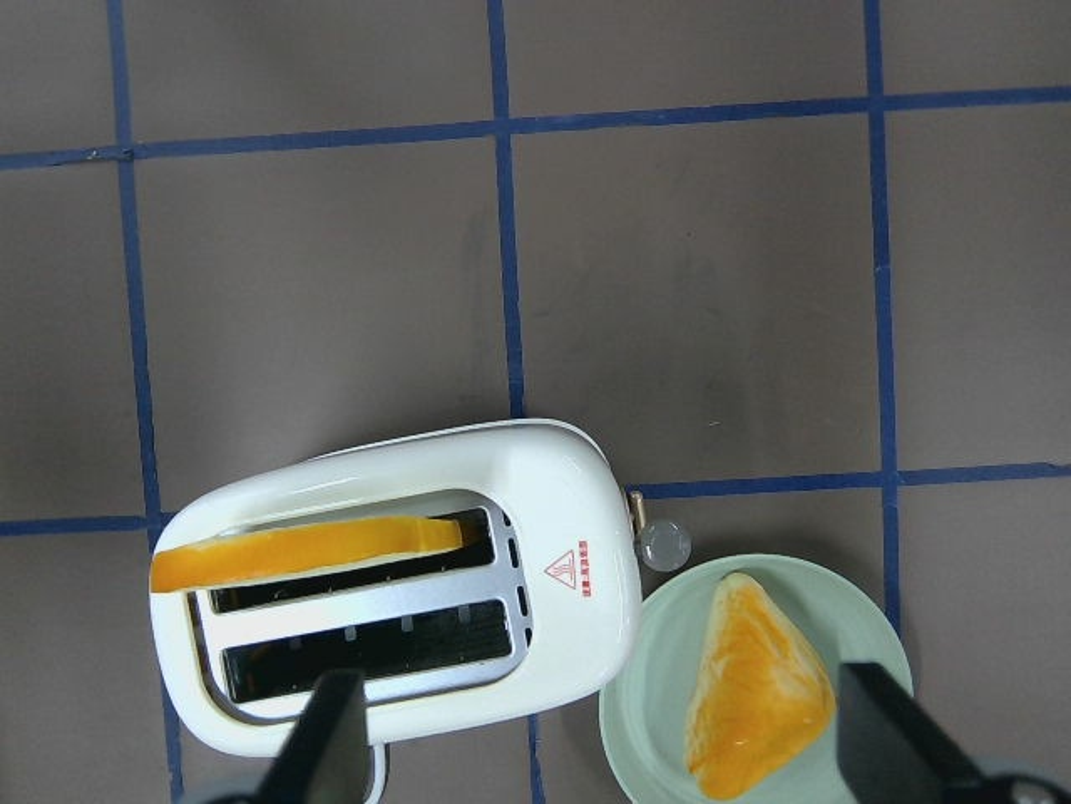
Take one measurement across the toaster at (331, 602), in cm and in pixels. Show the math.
Real size ≈ 21.9 cm
Edge pixels: (155, 637), (631, 544)
Size in pixels = sqrt((631 - 155)^2 + (637 - 544)^2) = 485 px
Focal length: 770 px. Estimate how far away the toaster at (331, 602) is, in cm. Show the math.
Distance from the camera = focal length * real size / size in pixels = 770 * 21.9 / 485 = 34.8 cm
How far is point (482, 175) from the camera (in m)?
0.496
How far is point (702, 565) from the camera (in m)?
0.487
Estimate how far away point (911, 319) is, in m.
0.501
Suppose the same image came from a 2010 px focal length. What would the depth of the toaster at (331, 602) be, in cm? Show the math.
Distance from the camera = focal length * real size / size in pixels = 2010 * 21.9 / 485 = 90.8 cm
